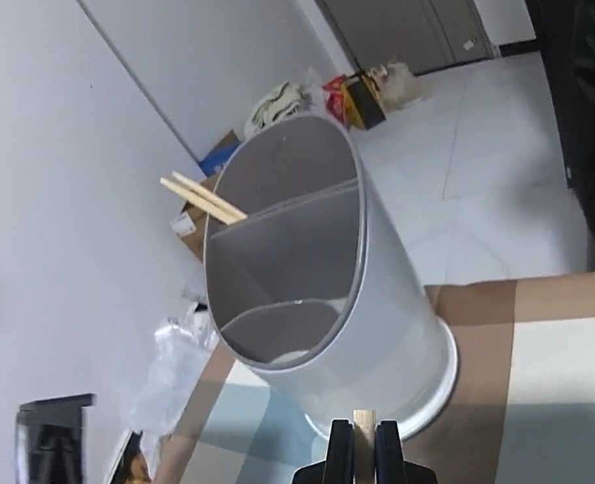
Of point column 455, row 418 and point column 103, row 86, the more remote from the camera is point column 103, row 86.
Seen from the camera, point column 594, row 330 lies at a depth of 19.8 cm.
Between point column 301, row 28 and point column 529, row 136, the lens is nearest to point column 529, row 136.
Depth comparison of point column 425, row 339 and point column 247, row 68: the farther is point column 247, row 68.
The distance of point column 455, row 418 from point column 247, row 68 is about 177.6 cm.
